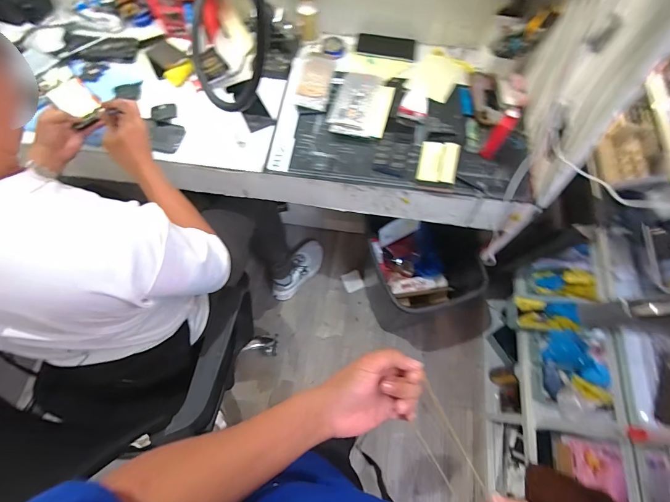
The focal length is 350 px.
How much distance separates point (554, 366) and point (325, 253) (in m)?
0.921

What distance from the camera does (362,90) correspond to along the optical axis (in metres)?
0.793

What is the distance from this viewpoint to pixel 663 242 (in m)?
0.887

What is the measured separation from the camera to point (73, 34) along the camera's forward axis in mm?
901

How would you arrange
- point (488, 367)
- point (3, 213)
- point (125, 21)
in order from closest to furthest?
point (3, 213) → point (125, 21) → point (488, 367)

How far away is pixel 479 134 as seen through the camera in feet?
2.545

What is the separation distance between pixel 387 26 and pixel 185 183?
0.647 meters

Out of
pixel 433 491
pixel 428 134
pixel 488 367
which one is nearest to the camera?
pixel 428 134

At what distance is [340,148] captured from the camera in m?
0.777

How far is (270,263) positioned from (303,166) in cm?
56.4

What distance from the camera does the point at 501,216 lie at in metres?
0.764

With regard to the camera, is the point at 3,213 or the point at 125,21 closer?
the point at 3,213

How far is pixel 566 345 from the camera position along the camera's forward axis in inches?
38.72

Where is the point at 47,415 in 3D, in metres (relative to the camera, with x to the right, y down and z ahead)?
(-0.691, 0.395, 0.832)

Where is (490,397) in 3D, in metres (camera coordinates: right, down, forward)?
(0.565, 0.531, 1.256)

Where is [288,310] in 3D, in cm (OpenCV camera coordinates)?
(-19.2, 24.5, 142.7)

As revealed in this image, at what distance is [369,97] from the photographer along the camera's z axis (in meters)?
0.787

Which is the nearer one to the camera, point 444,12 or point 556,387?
point 444,12

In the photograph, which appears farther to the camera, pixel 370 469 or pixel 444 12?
pixel 370 469

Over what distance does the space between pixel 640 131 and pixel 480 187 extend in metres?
0.511

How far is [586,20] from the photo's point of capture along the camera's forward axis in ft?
2.016

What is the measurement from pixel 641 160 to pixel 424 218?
1.923ft

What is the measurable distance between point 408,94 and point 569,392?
904 millimetres
